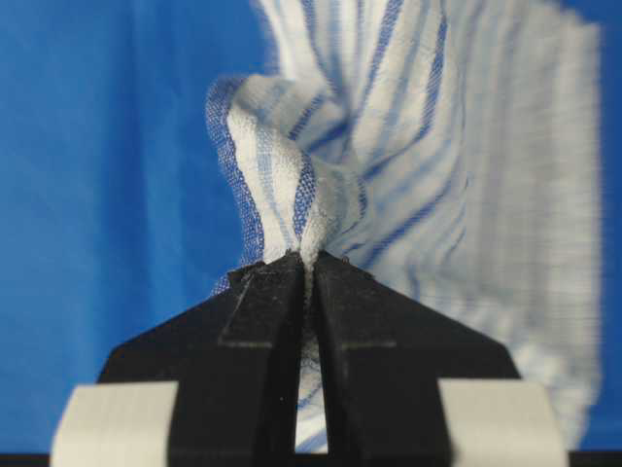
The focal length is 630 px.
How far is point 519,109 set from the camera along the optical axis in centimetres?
31.7

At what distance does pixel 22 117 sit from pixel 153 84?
7.0 cm

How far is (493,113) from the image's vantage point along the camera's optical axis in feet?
1.030

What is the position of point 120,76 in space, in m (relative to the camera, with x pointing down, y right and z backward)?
(-0.086, -0.097, -0.328)

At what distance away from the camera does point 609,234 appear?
30.9 cm

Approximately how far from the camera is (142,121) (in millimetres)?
325

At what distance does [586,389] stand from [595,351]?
1.9 cm

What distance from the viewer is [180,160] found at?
0.321 m

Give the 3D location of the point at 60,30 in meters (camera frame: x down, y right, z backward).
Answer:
(-0.112, -0.131, -0.334)

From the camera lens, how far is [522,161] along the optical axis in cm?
31.4

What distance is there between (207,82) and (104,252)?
0.101m

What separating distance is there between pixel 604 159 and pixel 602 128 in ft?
0.051

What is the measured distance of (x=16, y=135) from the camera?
0.326 metres

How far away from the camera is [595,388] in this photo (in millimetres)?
295

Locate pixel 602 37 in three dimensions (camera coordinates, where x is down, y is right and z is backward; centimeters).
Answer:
(-10.5, 15.1, -32.2)

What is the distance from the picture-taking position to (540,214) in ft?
1.018

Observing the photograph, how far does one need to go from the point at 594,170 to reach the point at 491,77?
69 mm

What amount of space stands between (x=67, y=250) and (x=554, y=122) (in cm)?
25.2
